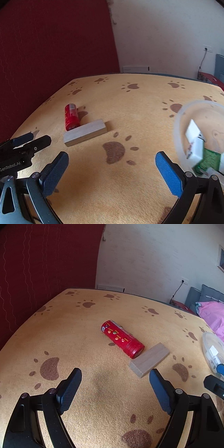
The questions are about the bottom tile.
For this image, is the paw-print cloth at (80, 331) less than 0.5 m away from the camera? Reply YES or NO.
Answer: YES
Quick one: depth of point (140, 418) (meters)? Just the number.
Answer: 0.106
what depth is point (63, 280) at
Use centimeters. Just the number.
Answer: 43.3
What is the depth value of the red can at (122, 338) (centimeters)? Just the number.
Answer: 18.2
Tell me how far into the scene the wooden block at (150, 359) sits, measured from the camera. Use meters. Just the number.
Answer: 0.168
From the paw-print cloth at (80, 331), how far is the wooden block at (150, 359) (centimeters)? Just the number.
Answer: 15.1
